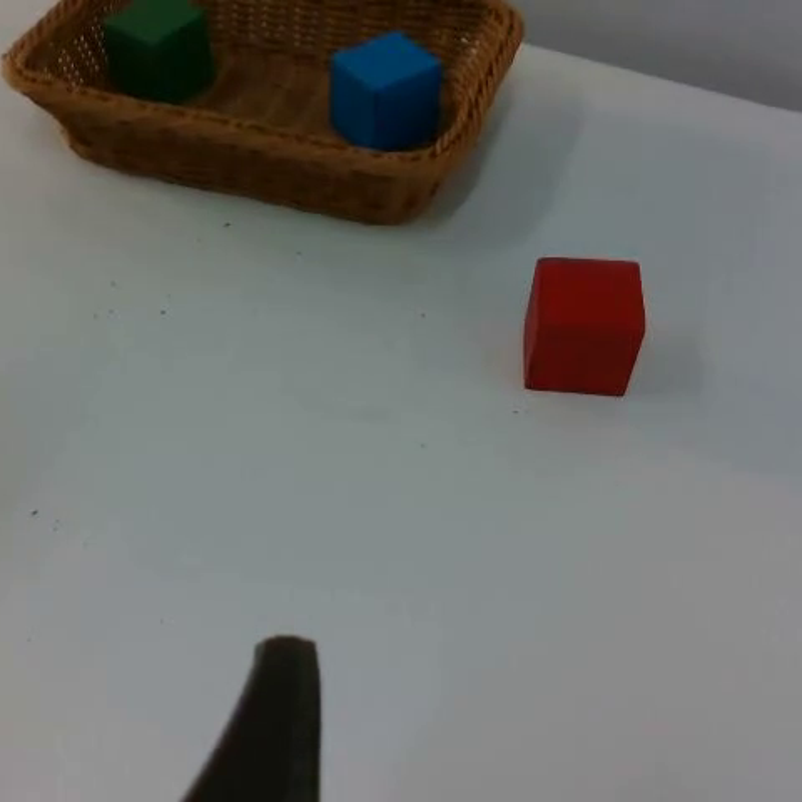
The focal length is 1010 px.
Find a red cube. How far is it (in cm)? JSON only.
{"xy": [585, 326], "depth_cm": 48.7}
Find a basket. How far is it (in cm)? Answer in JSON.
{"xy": [253, 159], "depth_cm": 60.0}
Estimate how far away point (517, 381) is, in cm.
53.0
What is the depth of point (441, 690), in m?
0.42
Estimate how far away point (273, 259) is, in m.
0.60
